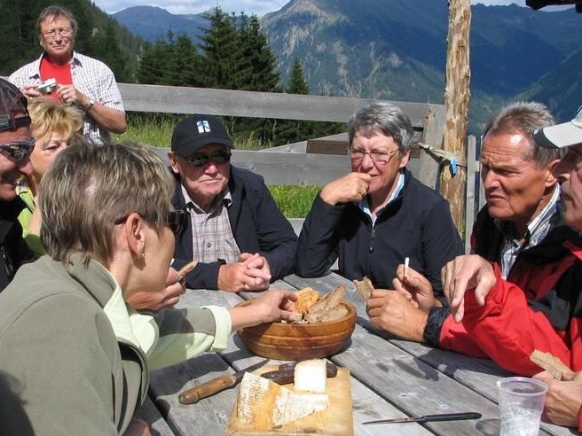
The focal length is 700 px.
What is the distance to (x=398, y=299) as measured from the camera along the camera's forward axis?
2.69 meters

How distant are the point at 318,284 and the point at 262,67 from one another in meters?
28.6

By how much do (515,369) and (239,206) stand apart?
193 centimetres

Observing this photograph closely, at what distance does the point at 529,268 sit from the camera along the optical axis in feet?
9.03

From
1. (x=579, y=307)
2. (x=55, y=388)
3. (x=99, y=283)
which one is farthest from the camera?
(x=579, y=307)

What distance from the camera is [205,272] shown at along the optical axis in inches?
130

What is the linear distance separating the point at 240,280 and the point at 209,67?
1116 inches

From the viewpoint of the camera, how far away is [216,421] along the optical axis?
1.95 metres

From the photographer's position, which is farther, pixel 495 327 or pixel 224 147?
pixel 224 147

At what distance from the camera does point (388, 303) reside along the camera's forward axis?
2670 millimetres

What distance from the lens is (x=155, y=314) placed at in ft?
7.32

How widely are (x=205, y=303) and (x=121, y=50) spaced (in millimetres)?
44100

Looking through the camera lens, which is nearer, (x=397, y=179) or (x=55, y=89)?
(x=397, y=179)

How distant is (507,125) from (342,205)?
1016 mm

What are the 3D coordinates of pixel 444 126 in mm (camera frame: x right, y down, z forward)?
(1653, -992, 7728)

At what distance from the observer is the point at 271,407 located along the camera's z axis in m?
1.93

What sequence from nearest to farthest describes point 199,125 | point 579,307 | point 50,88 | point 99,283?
1. point 99,283
2. point 579,307
3. point 199,125
4. point 50,88

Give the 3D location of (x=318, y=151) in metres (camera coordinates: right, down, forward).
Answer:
(0.34, -0.85, 9.11)

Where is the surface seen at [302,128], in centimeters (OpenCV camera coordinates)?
(47, -363, 2851)

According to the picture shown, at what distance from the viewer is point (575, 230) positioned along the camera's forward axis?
2.63 metres

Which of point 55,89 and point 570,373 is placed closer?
point 570,373

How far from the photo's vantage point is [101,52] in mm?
42802

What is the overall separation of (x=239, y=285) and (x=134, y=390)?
1.66 meters
